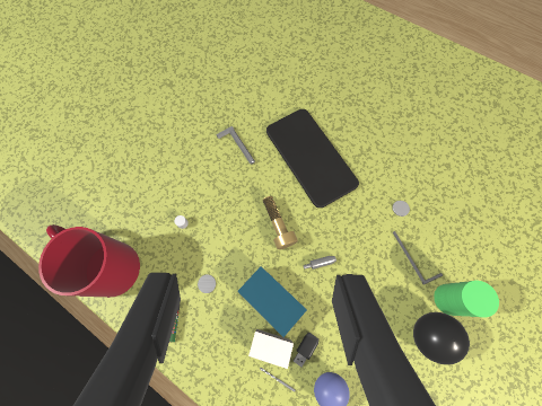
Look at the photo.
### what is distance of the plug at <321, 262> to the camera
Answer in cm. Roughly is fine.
42cm.

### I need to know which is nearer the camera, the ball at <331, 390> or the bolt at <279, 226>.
The ball.

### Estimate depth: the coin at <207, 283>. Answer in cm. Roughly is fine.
42cm.

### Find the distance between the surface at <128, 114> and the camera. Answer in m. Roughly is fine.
0.50m.

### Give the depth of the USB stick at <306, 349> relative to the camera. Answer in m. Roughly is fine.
0.39m.

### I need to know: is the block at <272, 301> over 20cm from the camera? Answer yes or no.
Yes.

